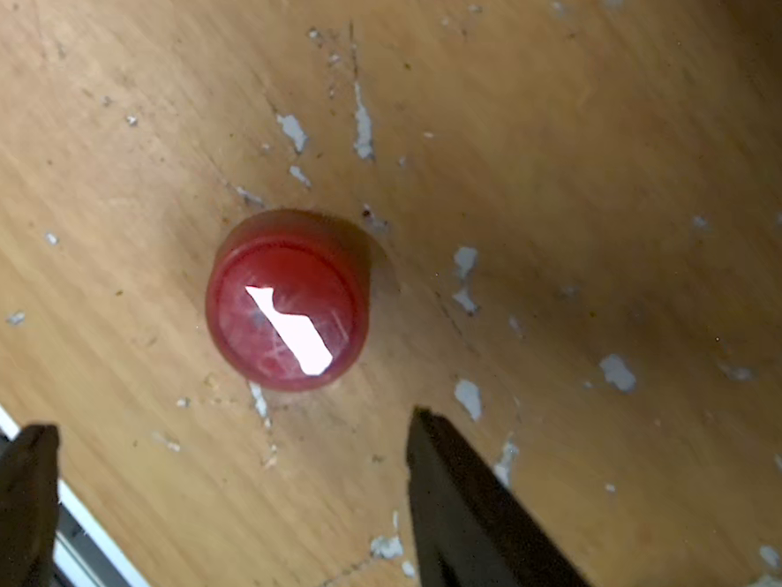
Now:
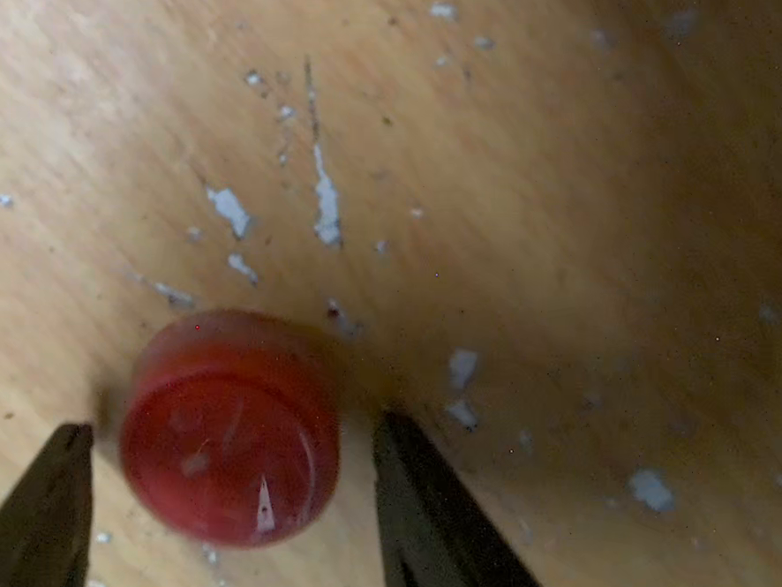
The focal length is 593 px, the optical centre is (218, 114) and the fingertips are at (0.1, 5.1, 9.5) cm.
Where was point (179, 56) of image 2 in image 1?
[262, 17]
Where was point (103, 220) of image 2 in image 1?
[201, 137]
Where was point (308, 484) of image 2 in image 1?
[345, 338]
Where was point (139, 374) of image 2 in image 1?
[219, 256]
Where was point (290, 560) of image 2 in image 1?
[329, 429]
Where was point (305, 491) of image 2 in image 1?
[343, 344]
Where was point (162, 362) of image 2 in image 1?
[240, 239]
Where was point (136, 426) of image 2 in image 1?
[217, 292]
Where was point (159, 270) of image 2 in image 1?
[239, 177]
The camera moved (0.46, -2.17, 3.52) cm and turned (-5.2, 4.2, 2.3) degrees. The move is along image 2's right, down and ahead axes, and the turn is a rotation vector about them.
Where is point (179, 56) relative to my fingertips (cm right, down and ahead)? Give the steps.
In image 1: (262, 17)
Lens distortion: small
Without the rotation = (262, 17) rotated by (5.2, -4.2, -2.3) degrees = (214, -40)
Disparity in y = -40 − 56 = -96 px
Pixels from centre = -40 − 114 = -154 px
Depth = (focal length × move down − pixels from centre × move ahead) ÷ disparity = (593 × (-2.17) − (-154) × 3.52) ÷ (-96) = (-1286.81 − (-542.08)) ÷ (-96) = -744.73 ÷ (-96) = 7.8 cm
Right of the camera = (x − centre x) × depth ÷ focal length = (179 − 218) × 7.8 ÷ 593 = -0.5 cm
Down from the camera = (y − centre y) × depth ÷ focal length = (56 − 114) × 7.8 ÷ 593 = -0.8 cm
Offset = (right, down, depth) − fingertips = (-0.5, -0.8, 7.8) − (0.1, 5.1, 9.5) = (-0.6, -5.9, -1.7) cm
Between the fingers? no
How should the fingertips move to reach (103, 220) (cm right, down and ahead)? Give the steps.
In image 1: (201, 137)
Lens distortion: small
Without the rotation = (201, 137) rotated by (5.2, -4.2, -2.3) degrees = (157, 85)
Disparity in y = 85 − 220 = -135 px
Pixels from centre = 85 − 114 = -29 px
Depth = (focal length × move down − pixels from centre × move ahead) ÷ disparity = (593 × (-2.17) − (-29) × 3.52) ÷ (-135) = (-1286.81 − (-102.08)) ÷ (-135) = -1184.73 ÷ (-135) = 8.8 cm
Right of the camera = (x − centre x) × depth ÷ focal length = (103 − 218) × 8.8 ÷ 593 = -1.7 cm
Down from the camera = (y − centre y) × depth ÷ focal length = (220 − 114) × 8.8 ÷ 593 = 1.6 cm
Offset = (right, down, depth) − fingertips = (-1.7, 1.6, 8.8) − (0.1, 5.1, 9.5) = (-1.8, -3.5, -0.7) cm
Between the fingers? no
